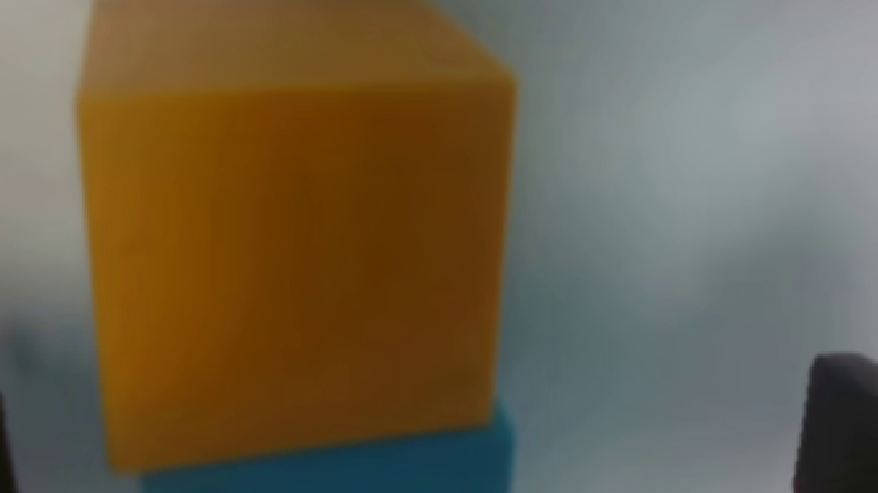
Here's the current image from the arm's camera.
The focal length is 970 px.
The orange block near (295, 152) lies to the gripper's left.
